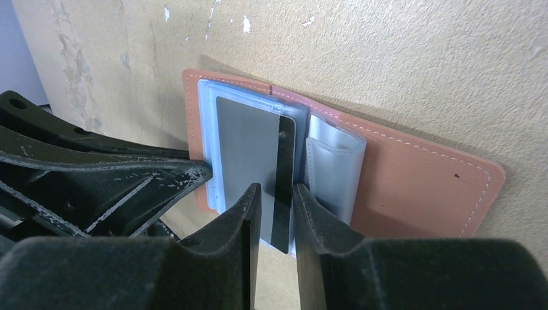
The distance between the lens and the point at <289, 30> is 12.2 centimetres.
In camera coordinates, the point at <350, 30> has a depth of 10.5 centimetres.
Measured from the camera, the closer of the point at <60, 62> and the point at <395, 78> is the point at <395, 78>.
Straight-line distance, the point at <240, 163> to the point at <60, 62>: 34.8 centimetres.
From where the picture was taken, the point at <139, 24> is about 19.9 centimetres away.
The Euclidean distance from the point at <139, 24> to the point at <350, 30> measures 16.5 centimetres.
